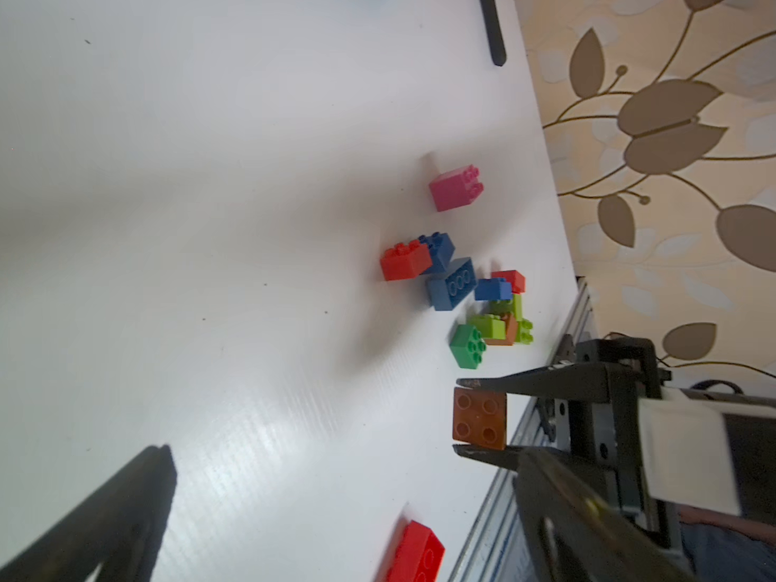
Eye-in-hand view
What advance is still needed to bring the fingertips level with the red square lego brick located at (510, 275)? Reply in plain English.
I'd say 32.6cm.
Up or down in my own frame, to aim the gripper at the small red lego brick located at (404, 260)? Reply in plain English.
Move down.
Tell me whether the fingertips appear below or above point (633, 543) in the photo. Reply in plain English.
In the photo, the fingertips are above point (633, 543).
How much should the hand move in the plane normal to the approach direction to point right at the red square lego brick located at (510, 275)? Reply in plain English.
Move the gripper 20.7cm right and 12.3cm down.
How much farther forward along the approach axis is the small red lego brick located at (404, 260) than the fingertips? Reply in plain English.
Around 20.1cm forward.
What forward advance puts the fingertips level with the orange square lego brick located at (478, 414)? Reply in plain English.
10.2cm forward.
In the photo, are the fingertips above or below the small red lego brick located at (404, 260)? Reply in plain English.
The fingertips appear below the small red lego brick located at (404, 260) in the photo.
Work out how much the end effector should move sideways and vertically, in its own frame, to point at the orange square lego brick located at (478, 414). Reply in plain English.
It's 8.7cm right and 9.8cm down.
